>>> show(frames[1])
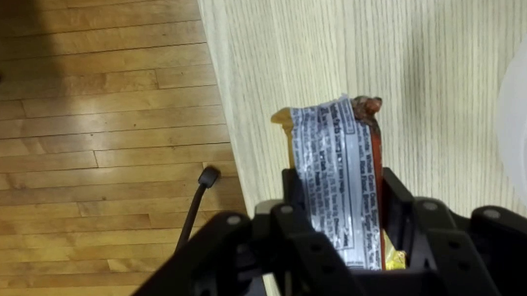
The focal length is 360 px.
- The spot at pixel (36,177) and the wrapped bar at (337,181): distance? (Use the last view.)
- Close to 127.9 cm.
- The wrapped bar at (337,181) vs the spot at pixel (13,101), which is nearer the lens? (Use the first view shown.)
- That would be the wrapped bar at (337,181).
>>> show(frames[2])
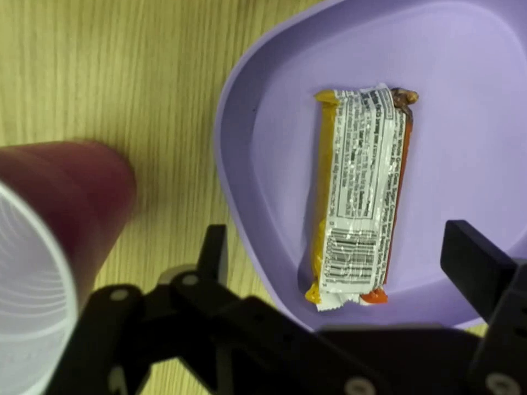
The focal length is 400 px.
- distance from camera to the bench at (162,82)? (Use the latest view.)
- Close to 21.3 cm.
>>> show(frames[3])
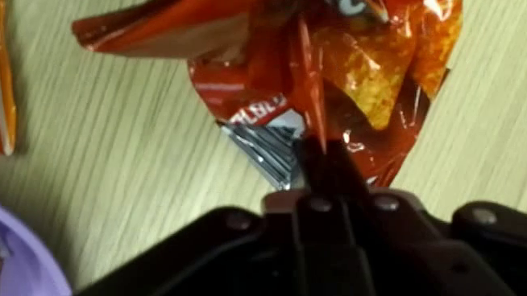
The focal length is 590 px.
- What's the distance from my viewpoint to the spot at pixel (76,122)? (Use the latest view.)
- That's 21.6 cm.
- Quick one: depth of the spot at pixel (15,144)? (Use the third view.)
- Approximately 21.1 cm.
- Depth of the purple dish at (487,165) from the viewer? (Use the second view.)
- Approximately 22.5 cm.
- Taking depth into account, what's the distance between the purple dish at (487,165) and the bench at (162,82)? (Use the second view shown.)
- Around 18.4 cm.
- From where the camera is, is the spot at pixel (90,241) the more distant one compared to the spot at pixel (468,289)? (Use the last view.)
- Yes.
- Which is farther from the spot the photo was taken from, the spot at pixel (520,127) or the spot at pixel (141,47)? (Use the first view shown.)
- Looks like the spot at pixel (141,47).
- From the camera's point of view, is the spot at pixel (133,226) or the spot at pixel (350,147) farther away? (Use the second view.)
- Probably the spot at pixel (133,226).
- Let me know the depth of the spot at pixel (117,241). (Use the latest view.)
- I'd estimate 22.9 cm.
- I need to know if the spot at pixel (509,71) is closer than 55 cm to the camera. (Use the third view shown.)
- Yes.
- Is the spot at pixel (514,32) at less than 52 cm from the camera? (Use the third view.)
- Yes.
